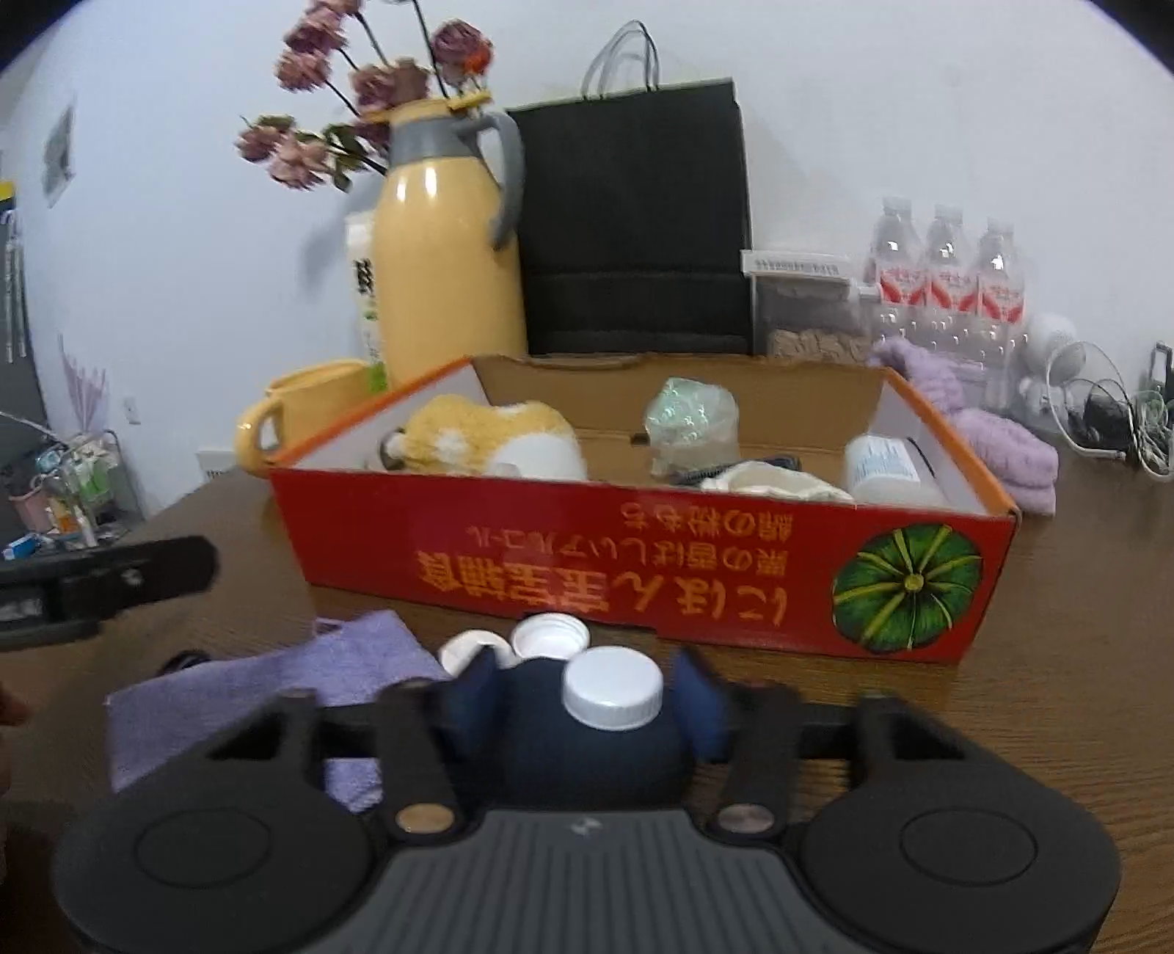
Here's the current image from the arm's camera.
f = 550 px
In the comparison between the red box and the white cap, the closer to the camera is the white cap.
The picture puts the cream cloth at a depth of 19 cm.
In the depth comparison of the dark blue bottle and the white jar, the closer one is the dark blue bottle.
